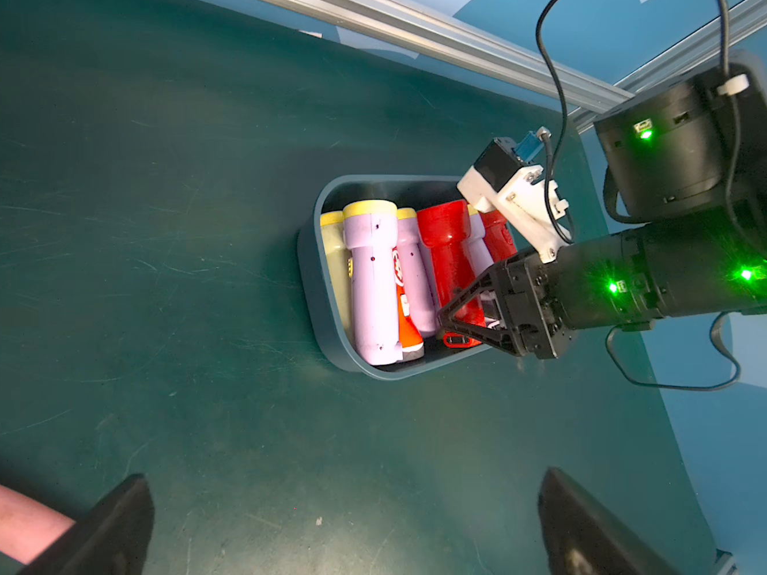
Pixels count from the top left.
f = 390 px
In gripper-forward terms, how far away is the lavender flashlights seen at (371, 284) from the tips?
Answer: 194 mm
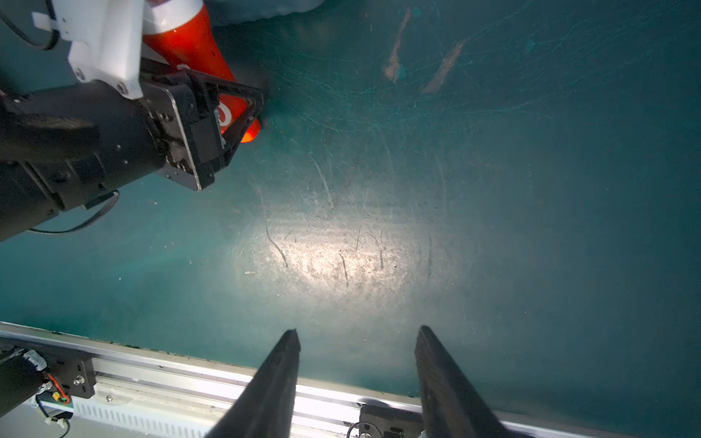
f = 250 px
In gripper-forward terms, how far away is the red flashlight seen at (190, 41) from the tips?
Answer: 125 mm
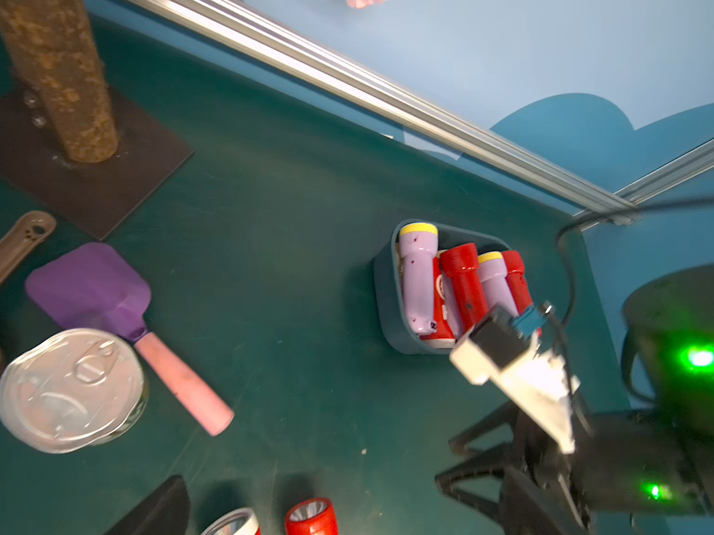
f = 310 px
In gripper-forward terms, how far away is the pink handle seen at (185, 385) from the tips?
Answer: 145 mm
